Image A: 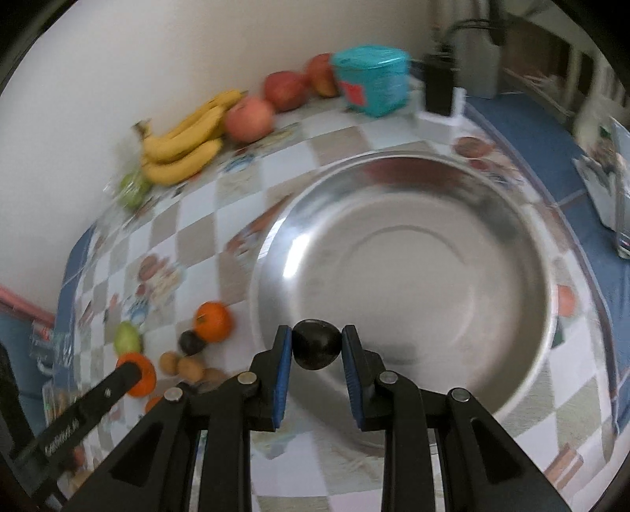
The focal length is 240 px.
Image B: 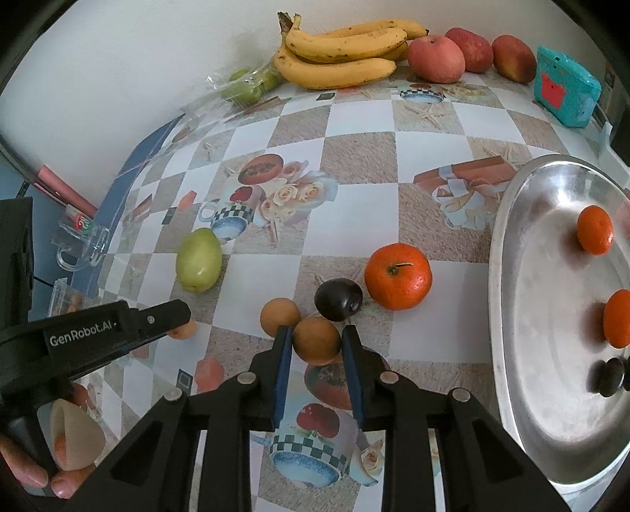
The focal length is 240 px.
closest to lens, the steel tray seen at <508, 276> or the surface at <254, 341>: the steel tray seen at <508, 276>
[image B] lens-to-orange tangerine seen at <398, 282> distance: 0.115 meters
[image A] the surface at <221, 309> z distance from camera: 0.193 meters
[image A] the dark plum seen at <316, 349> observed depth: 0.111 meters
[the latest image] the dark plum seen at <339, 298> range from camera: 0.126 meters
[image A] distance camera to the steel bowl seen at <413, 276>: 0.179 meters
